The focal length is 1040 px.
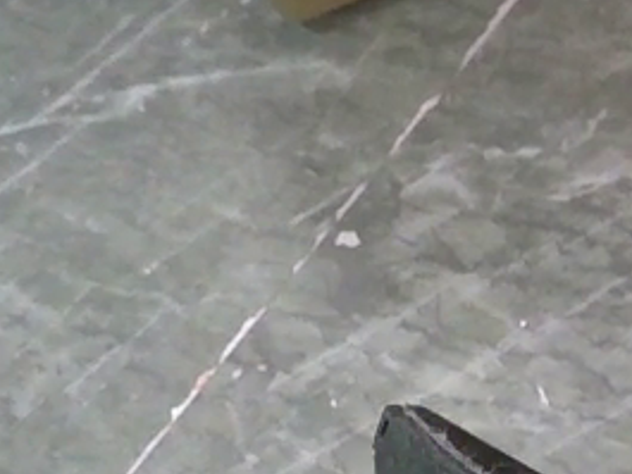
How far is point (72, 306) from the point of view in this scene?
391mm

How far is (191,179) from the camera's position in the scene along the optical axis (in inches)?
15.88

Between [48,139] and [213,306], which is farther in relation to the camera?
[48,139]

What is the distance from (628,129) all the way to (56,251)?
0.695 ft

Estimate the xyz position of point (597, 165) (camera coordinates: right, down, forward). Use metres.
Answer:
(0.088, -0.022, 0.358)

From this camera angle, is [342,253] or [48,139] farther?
[48,139]

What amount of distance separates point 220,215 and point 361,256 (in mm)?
59

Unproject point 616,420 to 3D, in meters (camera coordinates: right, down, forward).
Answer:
(0.085, 0.054, 0.316)

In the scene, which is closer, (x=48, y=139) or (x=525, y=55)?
(x=525, y=55)

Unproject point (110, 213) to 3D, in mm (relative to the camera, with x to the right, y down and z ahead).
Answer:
(-82, -10, 407)

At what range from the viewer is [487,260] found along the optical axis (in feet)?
1.155

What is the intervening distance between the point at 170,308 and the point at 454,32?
14.6 cm

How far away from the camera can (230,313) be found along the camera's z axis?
37.0cm

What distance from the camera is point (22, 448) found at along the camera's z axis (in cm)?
36.7

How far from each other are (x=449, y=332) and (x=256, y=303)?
6.8cm

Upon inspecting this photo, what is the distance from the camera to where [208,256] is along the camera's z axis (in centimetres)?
38.5

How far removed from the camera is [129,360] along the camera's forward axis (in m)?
0.372

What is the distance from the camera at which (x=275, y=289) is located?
1.213 ft

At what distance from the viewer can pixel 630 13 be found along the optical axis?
383mm

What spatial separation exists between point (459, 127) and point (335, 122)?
0.046 meters

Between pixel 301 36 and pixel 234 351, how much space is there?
135 millimetres
